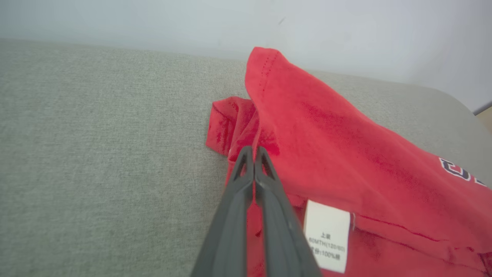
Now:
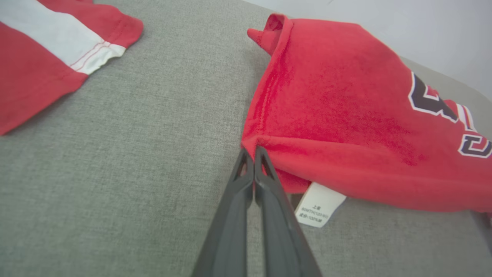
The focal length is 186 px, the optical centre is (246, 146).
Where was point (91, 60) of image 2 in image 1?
out of view
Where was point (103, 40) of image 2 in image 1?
out of view
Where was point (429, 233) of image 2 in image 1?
out of view
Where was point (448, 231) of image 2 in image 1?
out of view
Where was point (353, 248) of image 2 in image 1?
out of view
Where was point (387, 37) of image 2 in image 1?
[337, 53]
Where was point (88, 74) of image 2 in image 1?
out of view
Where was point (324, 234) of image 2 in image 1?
out of view
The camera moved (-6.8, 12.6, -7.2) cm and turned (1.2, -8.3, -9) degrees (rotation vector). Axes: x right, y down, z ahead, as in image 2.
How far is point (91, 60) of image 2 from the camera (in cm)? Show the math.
Same point in image 1: out of view, so can't triangulate
Depth by eye: about 13.9 cm
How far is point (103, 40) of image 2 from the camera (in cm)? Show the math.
Same point in image 1: out of view, so can't triangulate
Depth by eye: about 14.7 cm
